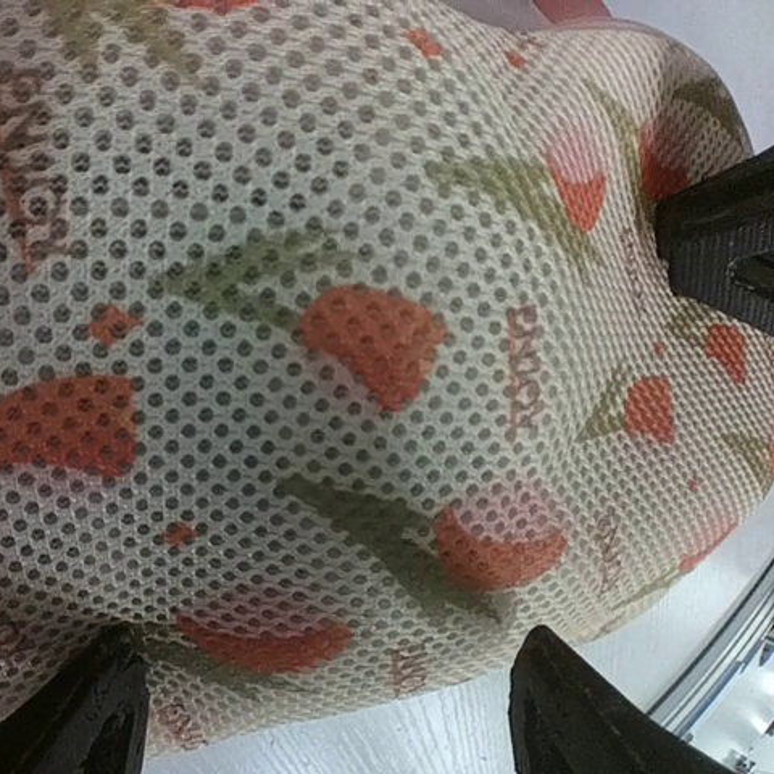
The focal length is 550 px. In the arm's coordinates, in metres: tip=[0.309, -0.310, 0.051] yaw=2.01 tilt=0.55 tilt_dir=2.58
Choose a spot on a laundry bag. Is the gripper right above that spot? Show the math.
Laundry bag: pixel (263, 339)
Going straight down, the gripper lands at: (321, 653)
Error right in the picture: about -0.012 m
Error up in the picture: about 0.060 m
Picture right, in the arm's axes = (cos(yaw), sin(yaw)) = (cos(2.01), sin(2.01)) = (-0.425, 0.905)
Picture up, in the arm's axes = (-sin(yaw), cos(yaw)) = (-0.905, -0.425)
Move = error right * picture right + error up * picture up = -0.012 * (-0.425, 0.905) + 0.060 * (-0.905, -0.425) = (-0.049, -0.036) m
Goal = tip + move = (0.309, -0.310) + (-0.049, -0.036) = (0.260, -0.346) m
Length of the move = sqrt((-0.049)^2 + (-0.036)^2) = 0.061 m
Lined up (within 0.02 m)? 0.061 >= 0.02, so no
